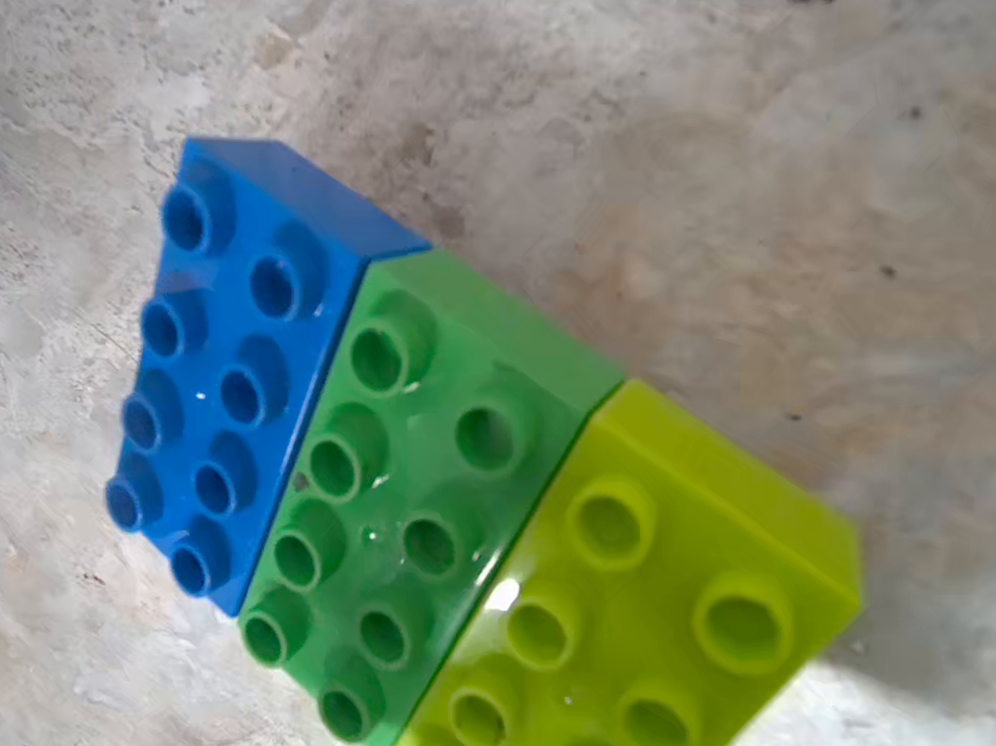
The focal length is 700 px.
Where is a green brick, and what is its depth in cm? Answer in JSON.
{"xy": [463, 395], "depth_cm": 8.7}
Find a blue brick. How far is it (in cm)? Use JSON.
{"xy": [275, 239], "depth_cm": 9.4}
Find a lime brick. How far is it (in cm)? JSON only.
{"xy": [678, 578], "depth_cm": 7.8}
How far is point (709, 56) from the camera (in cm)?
9.9
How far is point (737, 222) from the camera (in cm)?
10.3
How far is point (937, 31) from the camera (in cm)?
8.6
